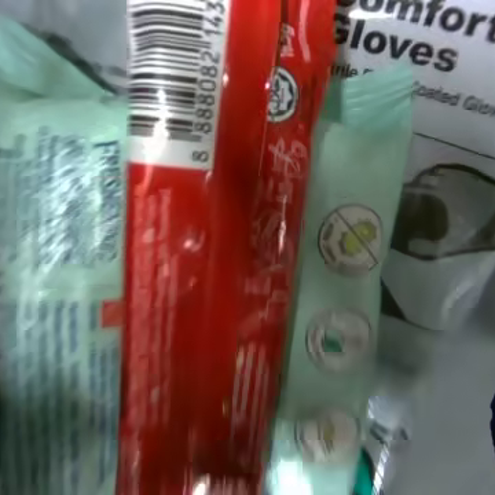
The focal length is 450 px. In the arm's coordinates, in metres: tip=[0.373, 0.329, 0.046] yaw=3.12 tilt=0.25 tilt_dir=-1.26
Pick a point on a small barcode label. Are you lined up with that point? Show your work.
Small barcode label: pixel (178, 26)
Going straight down, the gripper lands at: (255, 406)
Error right in the picture ≈ -0.010 m
Error up in the picture ≈ 0.070 m
Picture right, in the arm's axes = (cos(yaw), sin(yaw)) = (cos(3.12), sin(3.12)) = (-1.000, 0.022)
Picture up, in the arm's axes = (-sin(yaw), cos(yaw)) = (-0.022, -1.000)
Move = error right × picture right + error up × picture up = -0.010 × (-1.000, 0.022) + 0.070 × (-0.022, -1.000) = (0.008, -0.070) m
New position = tip + move = (0.373, 0.329) + (0.008, -0.070) = (0.381, 0.259) m
Distance to move = √(0.008² + (-0.070)²) = 0.070 m
Lined up (within 0.02 m)? 0.070 ≥ 0.02, so no
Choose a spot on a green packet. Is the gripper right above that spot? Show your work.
Green packet: pixel (55, 117)
Going straight down, the gripper lands at: (255, 406)
Error right in the picture ≈ -0.033 m
Error up in the picture ≈ 0.058 m
Picture right, in the arm's axes = (cos(yaw), sin(yaw)) = (cos(3.12), sin(3.12)) = (-1.000, 0.022)
Picture up, in the arm's axes = (-sin(yaw), cos(yaw)) = (-0.022, -1.000)
Move = error right × picture right + error up × picture up = -0.033 × (-1.000, 0.022) + 0.058 × (-0.022, -1.000) = (0.032, -0.059) m
New position = tip + move = (0.373, 0.329) + (0.032, -0.059) = (0.405, 0.270) m
Distance to move = √(0.032² + (-0.059)²) = 0.067 m
Lined up (within 0.02 m)? 0.067 ≥ 0.02, so no
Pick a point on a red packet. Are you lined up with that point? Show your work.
Red packet: pixel (220, 150)
Going straight down, the gripper lands at: (255, 406)
Error right in the picture ≈ -0.004 m
Error up in the picture ≈ 0.053 m
Picture right, in the arm's axes = (cos(yaw), sin(yaw)) = (cos(3.12), sin(3.12)) = (-1.000, 0.022)
Picture up, in the arm's axes = (-sin(yaw), cos(yaw)) = (-0.022, -1.000)
Move = error right × picture right + error up × picture up = -0.004 × (-1.000, 0.022) + 0.053 × (-0.022, -1.000) = (0.003, -0.053) m
New position = tip + move = (0.373, 0.329) + (0.003, -0.053) = (0.376, 0.276) m
Distance to move = √(0.003² + (-0.053)²) = 0.053 m
Lined up (within 0.02 m)? 0.053 ≥ 0.02, so no
